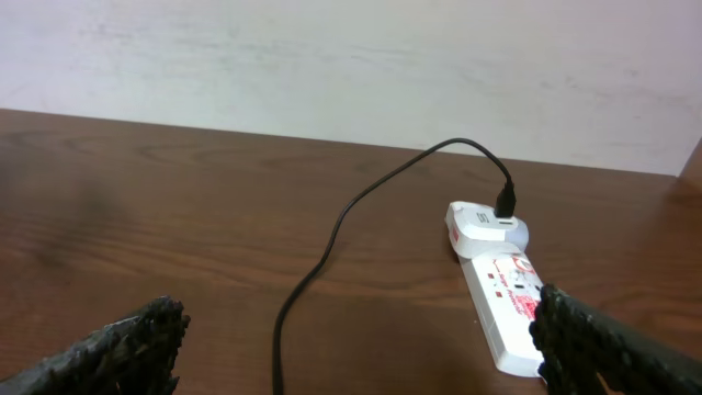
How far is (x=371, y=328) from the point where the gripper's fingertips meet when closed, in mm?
209

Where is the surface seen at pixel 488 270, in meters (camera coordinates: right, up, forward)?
(0.130, -0.069, 0.326)

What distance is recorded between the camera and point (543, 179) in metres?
0.552

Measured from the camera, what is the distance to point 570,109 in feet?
1.885

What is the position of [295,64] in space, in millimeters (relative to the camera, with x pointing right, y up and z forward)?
(-82, 206, 556)

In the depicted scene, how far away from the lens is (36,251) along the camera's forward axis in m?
0.334

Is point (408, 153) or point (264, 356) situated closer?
point (264, 356)

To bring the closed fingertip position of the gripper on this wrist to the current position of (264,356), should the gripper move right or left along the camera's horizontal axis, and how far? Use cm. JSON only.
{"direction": "left", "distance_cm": 6.1}

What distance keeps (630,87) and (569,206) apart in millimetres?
238

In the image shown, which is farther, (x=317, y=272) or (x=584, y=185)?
(x=584, y=185)

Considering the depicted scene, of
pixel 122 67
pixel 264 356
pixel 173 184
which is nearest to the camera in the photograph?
pixel 264 356

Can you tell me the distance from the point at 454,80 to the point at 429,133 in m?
0.093

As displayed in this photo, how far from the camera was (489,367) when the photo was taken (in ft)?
0.876

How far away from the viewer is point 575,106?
57.2 cm

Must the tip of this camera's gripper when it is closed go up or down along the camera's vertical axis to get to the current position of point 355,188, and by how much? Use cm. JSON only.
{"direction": "up", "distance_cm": 4.5}

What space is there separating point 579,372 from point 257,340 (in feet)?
0.783

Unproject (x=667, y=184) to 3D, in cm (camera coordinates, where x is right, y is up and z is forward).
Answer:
(52.1, 1.8, 57.4)

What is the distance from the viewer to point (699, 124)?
0.575 meters

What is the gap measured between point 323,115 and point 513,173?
32.3cm

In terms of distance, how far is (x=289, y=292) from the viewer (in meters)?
0.316

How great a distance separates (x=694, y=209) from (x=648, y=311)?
0.971ft

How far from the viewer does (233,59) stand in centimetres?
55.4

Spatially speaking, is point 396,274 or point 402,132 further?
point 402,132

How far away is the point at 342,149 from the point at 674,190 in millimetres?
531

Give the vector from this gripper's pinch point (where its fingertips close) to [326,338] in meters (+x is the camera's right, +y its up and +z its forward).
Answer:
(-0.017, -0.077, 0.183)

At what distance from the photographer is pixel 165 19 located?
0.528m

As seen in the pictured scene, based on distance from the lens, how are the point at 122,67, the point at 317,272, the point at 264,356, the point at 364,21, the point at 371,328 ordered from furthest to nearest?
the point at 122,67, the point at 364,21, the point at 317,272, the point at 371,328, the point at 264,356
